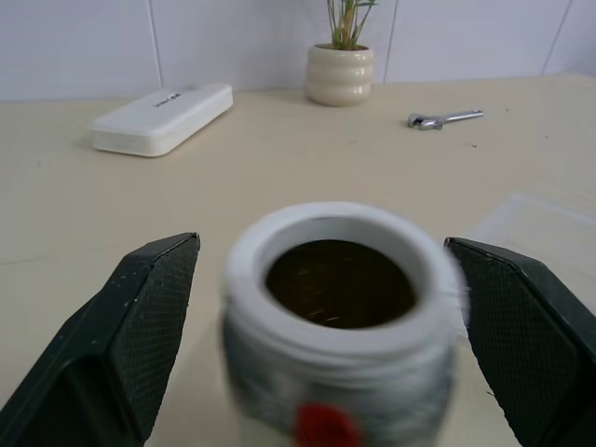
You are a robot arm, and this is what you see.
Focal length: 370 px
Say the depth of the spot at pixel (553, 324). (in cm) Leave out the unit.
6.1
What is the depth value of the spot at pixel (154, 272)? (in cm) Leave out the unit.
7.1
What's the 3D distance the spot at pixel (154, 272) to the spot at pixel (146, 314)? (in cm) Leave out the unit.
0.8
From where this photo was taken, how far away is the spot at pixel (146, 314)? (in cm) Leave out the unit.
6.7
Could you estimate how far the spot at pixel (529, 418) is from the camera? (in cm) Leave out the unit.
6.6
